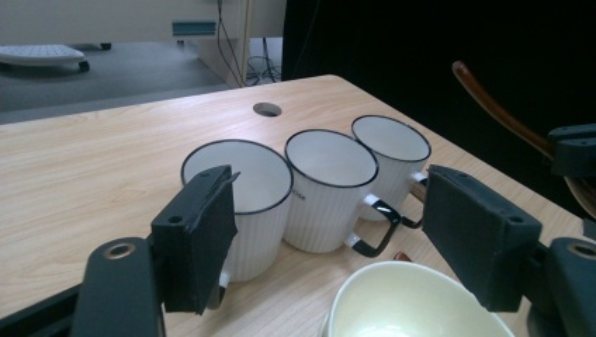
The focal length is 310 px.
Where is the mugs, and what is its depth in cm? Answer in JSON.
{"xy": [331, 186], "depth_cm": 24.3}
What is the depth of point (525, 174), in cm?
107.9
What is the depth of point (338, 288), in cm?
28.2
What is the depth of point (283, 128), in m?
0.482
